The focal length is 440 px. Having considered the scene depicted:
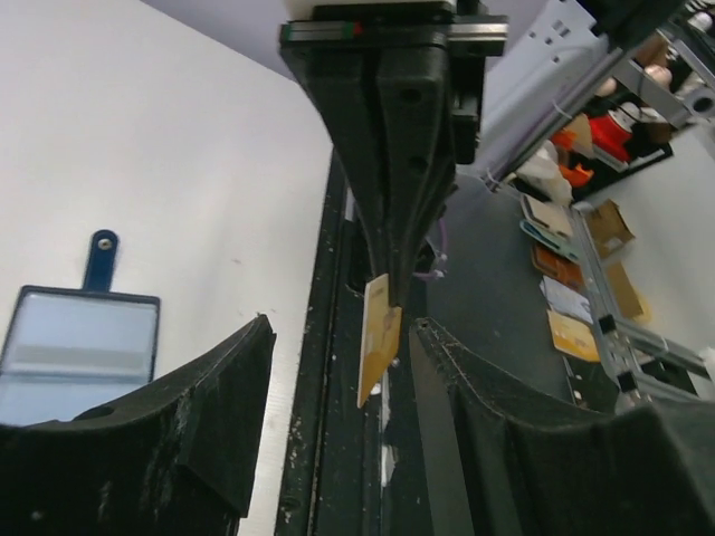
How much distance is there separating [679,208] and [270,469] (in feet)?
9.37

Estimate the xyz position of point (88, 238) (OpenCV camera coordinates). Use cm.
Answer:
(-25.0, -3.2, 39.9)

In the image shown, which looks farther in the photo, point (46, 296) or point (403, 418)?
point (403, 418)

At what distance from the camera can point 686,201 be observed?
2427 millimetres

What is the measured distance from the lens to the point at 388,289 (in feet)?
0.71

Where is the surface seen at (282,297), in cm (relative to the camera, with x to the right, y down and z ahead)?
(-8.4, 2.6, 47.1)

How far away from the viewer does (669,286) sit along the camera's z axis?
234.2 cm

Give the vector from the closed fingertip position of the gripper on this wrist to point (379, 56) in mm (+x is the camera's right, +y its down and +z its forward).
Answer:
(13, -94, 1)

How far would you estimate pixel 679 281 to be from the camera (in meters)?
2.30

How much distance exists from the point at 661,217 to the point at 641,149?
126.7 centimetres

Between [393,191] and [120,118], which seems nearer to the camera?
[393,191]

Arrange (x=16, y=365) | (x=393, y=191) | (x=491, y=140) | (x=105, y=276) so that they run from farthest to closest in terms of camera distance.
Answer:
(x=491, y=140), (x=105, y=276), (x=16, y=365), (x=393, y=191)

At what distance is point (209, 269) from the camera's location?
44.4 centimetres

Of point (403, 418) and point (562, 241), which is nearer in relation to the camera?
point (403, 418)

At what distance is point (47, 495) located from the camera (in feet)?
0.15

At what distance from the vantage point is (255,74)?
673 millimetres

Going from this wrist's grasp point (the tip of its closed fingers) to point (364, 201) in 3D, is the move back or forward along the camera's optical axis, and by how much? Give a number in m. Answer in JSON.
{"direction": "forward", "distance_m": 0.045}

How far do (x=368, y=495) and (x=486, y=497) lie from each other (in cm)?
37.8

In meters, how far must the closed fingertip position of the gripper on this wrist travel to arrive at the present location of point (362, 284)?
0.39

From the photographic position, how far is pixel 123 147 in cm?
47.3

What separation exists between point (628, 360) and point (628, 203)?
2444 millimetres

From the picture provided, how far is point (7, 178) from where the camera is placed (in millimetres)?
391

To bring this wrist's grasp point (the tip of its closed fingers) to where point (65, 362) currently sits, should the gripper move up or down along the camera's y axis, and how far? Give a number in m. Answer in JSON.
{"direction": "down", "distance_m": 0.048}

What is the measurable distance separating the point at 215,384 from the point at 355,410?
37.2 cm

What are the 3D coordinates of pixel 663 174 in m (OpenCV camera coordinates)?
(1.826, -0.595, 2.610)

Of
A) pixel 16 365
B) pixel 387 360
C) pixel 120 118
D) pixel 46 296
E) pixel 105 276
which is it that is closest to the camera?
pixel 387 360

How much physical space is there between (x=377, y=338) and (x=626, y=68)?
737 mm
